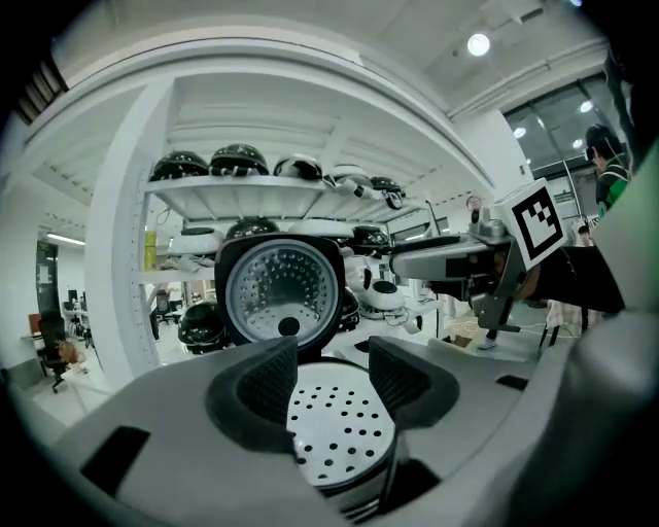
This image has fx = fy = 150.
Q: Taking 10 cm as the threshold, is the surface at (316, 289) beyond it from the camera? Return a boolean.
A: true
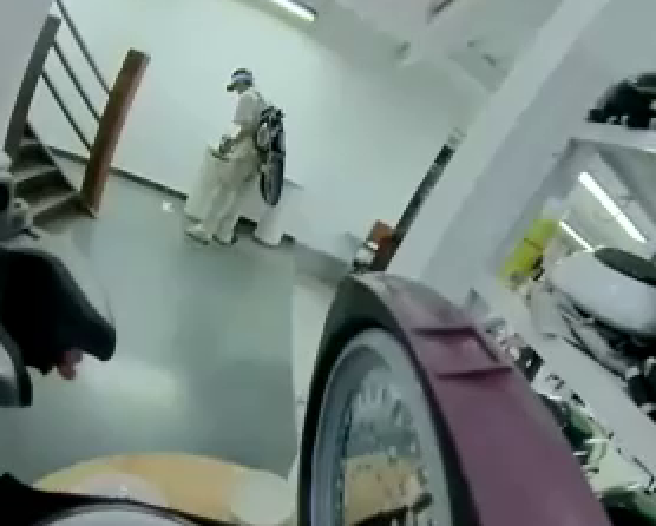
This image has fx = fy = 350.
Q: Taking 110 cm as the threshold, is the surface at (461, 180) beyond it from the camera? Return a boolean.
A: false
